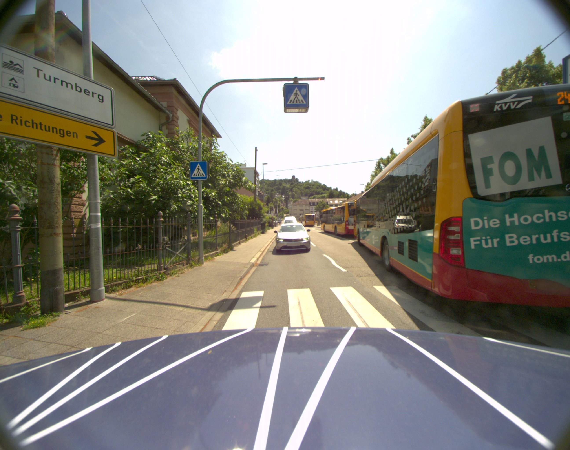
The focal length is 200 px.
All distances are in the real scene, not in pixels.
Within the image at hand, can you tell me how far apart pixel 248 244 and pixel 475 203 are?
1210 cm

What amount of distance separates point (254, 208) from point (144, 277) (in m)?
18.3

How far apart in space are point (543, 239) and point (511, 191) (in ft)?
2.09

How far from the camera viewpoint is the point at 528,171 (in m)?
2.36

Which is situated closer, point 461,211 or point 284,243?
point 461,211

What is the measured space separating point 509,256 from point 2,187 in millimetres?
7928

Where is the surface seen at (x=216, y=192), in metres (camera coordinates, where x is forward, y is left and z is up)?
(9.64, 3.36, 1.68)

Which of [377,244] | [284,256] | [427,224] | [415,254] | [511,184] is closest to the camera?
[511,184]

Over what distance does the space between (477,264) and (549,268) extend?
0.70 m

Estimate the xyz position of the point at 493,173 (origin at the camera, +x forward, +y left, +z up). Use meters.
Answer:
(2.45, -2.53, 0.66)

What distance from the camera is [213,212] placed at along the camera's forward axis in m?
9.11

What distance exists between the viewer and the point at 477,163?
8.11ft

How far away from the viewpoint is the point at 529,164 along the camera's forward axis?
7.72ft

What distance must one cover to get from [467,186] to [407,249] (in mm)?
1766

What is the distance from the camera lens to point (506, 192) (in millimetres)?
2419

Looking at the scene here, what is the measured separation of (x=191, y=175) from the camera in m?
6.51

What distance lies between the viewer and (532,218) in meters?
2.36

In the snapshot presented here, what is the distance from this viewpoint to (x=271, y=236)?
21.6 meters

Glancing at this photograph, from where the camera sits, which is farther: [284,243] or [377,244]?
[284,243]

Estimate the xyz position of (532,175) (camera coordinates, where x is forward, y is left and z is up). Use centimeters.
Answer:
(235, -290, 60)

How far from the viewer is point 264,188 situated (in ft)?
82.7

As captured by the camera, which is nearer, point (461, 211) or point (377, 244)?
point (461, 211)

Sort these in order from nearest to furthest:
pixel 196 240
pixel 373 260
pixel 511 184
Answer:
pixel 511 184 → pixel 373 260 → pixel 196 240
